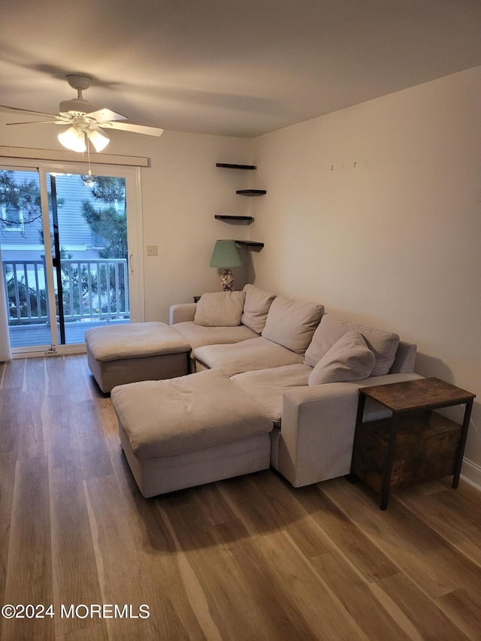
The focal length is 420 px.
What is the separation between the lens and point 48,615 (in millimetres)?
1635

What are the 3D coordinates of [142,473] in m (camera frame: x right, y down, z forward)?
(-0.52, 0.81, 2.23)

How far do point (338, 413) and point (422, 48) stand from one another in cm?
196

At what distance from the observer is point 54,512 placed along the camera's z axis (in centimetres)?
220

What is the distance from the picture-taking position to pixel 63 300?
470 cm

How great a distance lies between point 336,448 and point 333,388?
351 millimetres

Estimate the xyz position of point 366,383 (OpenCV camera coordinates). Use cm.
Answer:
(76, 38, 254)

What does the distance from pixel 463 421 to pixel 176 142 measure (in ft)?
12.8

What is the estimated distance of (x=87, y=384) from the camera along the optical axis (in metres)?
3.89

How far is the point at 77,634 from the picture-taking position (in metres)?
1.56

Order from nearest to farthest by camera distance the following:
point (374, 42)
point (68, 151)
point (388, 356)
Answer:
point (374, 42) < point (388, 356) < point (68, 151)

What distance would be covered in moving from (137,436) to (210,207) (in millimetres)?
3386

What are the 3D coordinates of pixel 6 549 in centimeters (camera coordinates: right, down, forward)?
(-108, 106, 194)

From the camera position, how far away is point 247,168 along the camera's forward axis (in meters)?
4.90

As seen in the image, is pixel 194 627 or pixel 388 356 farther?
pixel 388 356

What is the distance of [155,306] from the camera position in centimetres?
495

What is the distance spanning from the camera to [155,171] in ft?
15.1

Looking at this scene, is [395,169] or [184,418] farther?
[395,169]

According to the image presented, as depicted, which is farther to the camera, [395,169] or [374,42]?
[395,169]

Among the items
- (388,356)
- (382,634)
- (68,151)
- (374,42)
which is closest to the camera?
(382,634)

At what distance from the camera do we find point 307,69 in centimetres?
249

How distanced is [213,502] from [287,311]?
1874mm

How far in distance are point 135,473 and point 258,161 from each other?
12.3 ft
